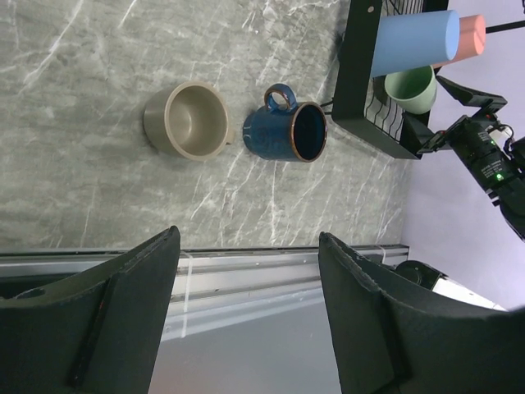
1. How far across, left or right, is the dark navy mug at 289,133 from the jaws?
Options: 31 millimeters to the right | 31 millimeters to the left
31 millimeters to the right
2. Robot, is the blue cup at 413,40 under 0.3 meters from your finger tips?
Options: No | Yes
No
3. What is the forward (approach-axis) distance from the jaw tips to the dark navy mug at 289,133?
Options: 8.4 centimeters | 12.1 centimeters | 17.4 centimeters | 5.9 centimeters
17.4 centimeters
